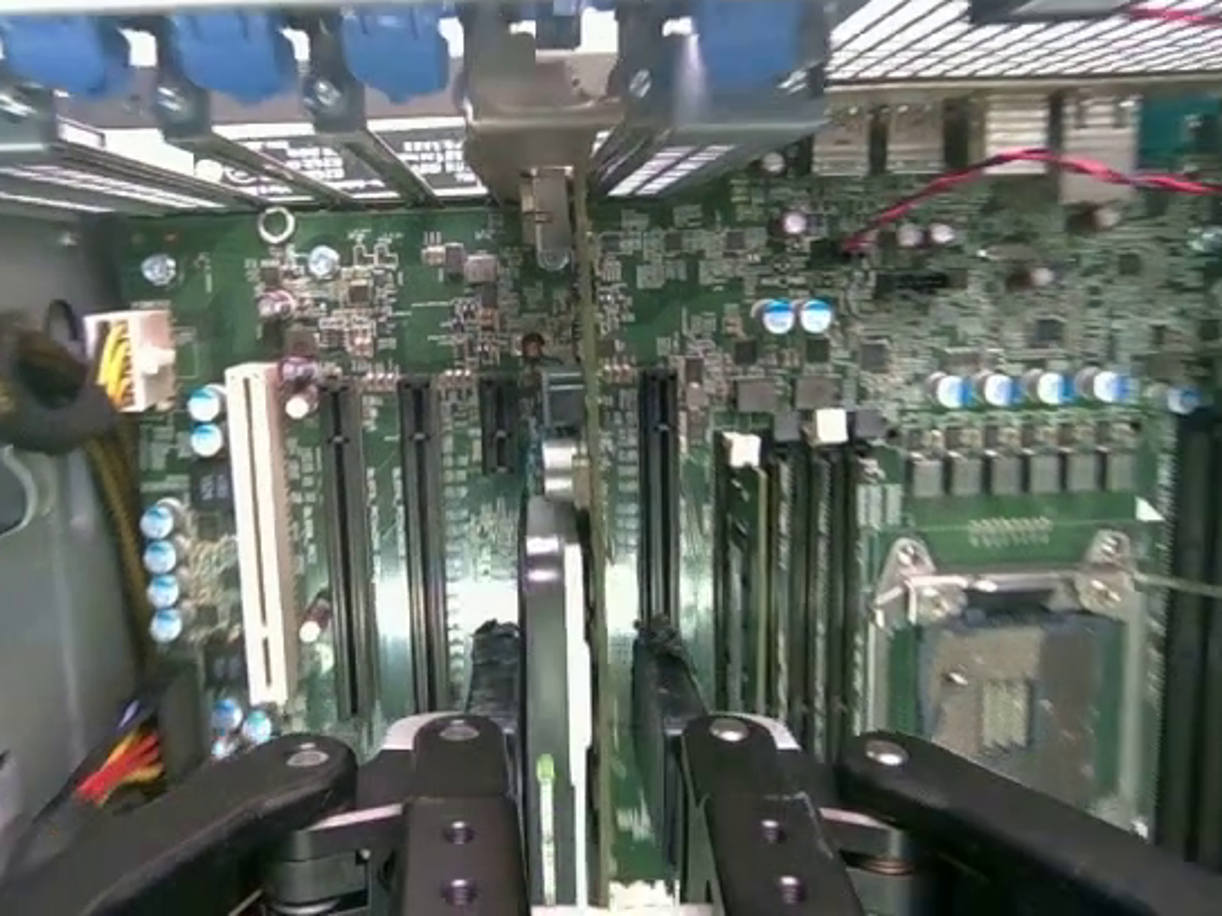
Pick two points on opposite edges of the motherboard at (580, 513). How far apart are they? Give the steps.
True size ≈ 27.2 cm
Edges: (147, 553), (1178, 459)
Size in pixels = sqrt((1178 - 147)^2 + (553 - 459)^2) = 1035 px
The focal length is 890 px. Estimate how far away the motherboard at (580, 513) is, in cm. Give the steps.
Distance = focal length * true size / size in pixels = 890 * 27.2 / 1035 = 23.4 cm
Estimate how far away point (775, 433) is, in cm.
21.4
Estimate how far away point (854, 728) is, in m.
0.241
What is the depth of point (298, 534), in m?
0.232
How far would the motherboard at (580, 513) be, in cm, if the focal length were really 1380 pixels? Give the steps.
Distance = focal length * true size / size in pixels = 1380 * 27.2 / 1035 = 36.3 cm
